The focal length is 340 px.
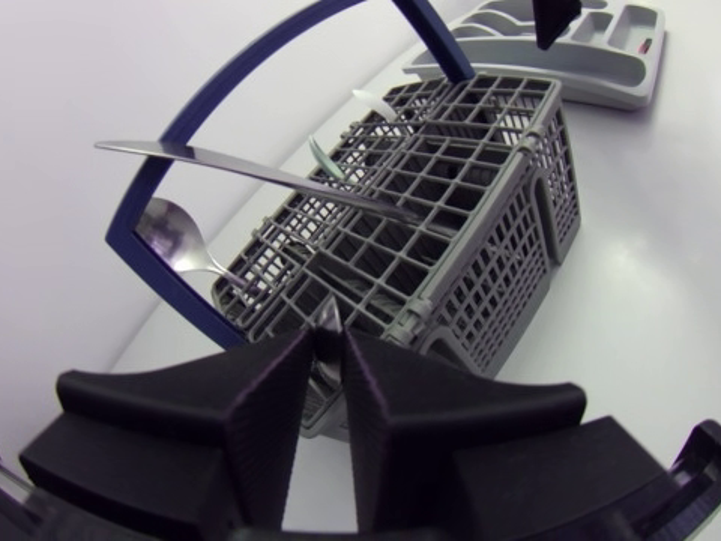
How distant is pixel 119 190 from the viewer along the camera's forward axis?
478 mm

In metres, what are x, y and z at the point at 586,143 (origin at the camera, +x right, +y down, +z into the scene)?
(0.218, -0.115, 0.255)

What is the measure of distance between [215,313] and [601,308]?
228 millimetres

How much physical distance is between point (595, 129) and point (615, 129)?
22 millimetres

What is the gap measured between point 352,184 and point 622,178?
22.9 cm

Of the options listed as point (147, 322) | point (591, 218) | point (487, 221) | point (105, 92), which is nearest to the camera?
point (487, 221)

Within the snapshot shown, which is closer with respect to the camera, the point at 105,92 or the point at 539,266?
the point at 539,266

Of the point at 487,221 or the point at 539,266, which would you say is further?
the point at 539,266

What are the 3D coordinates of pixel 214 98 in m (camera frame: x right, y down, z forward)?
(-0.058, -0.068, 0.114)

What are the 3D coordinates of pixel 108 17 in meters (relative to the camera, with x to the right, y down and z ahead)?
(-0.425, -0.426, 0.336)

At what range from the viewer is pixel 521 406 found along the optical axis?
42 millimetres

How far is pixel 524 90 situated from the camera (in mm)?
155

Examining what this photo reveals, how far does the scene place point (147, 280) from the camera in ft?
0.397

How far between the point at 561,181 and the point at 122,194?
2.066ft

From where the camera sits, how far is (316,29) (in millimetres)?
563

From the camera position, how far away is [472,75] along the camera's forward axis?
189mm

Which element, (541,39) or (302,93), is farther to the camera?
(302,93)

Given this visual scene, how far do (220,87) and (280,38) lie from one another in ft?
0.116

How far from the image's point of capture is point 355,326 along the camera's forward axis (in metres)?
0.139

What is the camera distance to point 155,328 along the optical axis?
53.0cm

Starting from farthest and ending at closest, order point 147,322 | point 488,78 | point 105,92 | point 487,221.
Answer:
point 147,322 > point 105,92 > point 488,78 > point 487,221

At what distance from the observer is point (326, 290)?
6.27 inches

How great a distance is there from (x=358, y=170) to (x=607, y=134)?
0.253m
